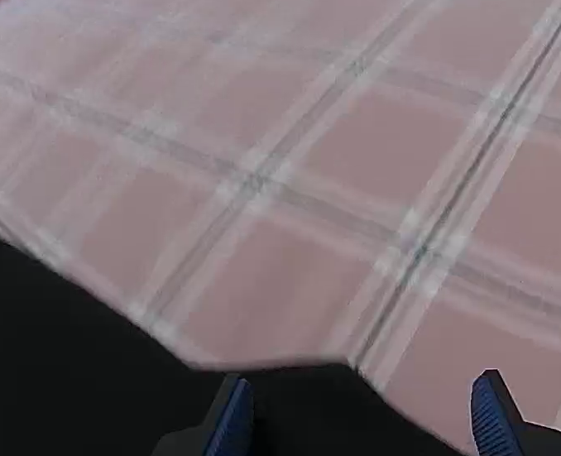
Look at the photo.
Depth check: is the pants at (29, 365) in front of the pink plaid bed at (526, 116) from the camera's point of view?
yes

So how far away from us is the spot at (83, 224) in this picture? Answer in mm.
205

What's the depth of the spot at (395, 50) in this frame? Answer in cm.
23.7

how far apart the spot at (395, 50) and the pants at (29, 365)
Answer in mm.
211

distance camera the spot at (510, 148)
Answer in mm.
180

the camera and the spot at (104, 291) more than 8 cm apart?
yes

